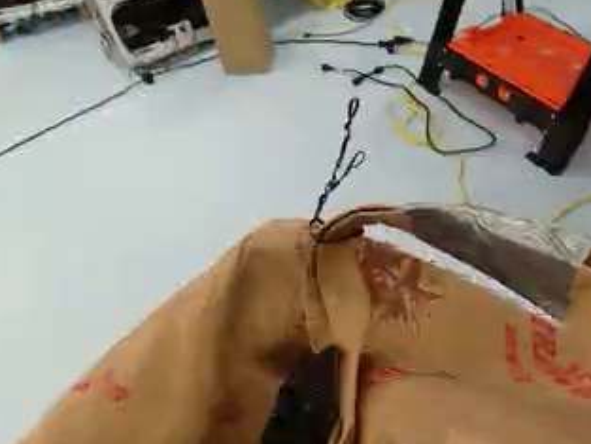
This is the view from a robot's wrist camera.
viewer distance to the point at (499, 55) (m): 1.574
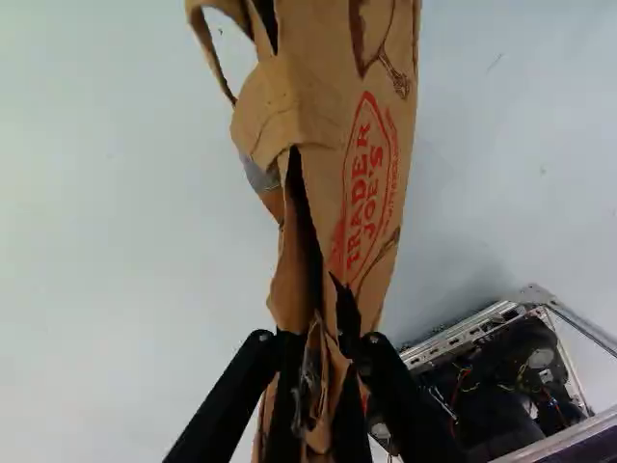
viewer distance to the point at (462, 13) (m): 0.390
